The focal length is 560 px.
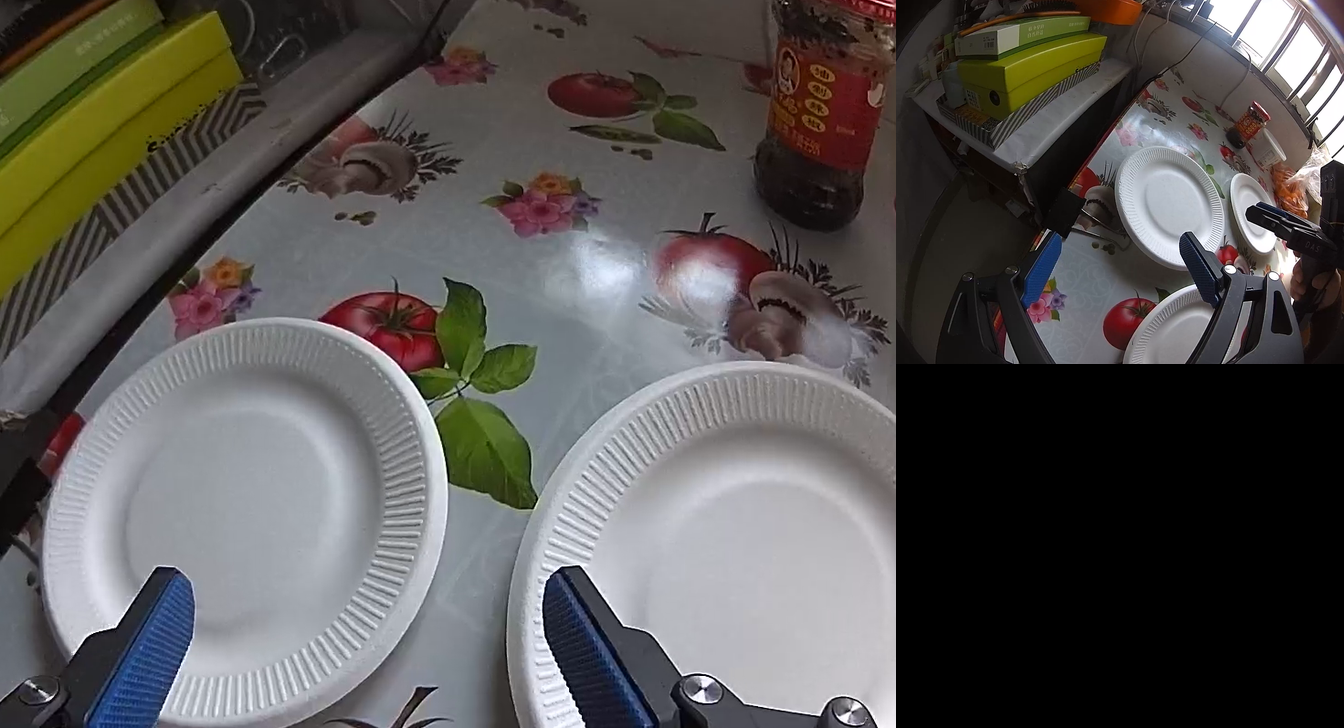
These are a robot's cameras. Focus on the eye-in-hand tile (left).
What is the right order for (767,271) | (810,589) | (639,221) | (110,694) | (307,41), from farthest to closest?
1. (307,41)
2. (639,221)
3. (767,271)
4. (810,589)
5. (110,694)

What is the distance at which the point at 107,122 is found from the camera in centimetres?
31.9

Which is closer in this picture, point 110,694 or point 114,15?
point 110,694

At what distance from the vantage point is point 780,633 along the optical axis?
0.149 metres

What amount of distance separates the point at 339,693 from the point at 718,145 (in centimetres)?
34.6

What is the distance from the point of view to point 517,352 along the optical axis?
0.231 meters

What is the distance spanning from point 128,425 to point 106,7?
1.131ft

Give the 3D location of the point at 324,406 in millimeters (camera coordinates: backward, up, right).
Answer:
(-228, -17, -51)

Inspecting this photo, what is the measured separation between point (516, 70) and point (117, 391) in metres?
0.347

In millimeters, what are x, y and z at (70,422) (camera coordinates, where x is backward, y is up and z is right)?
(-253, -28, -202)

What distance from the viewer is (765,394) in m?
0.186

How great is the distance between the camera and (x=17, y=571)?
0.677 feet

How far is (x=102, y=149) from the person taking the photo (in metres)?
0.324

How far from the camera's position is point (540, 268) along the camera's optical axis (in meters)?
0.257

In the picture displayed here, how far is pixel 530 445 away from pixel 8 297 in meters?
0.350

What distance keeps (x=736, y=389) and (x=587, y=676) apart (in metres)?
0.139

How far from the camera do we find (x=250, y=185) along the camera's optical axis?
39.1 centimetres

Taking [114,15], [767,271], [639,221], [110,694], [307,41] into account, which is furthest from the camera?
[307,41]

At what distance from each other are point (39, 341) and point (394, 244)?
0.842 feet

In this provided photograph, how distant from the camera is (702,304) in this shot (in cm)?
23.2

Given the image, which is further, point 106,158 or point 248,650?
point 106,158

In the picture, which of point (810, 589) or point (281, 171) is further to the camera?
point (281, 171)

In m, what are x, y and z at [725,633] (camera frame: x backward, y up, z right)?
(-0.153, -0.083, 0.095)
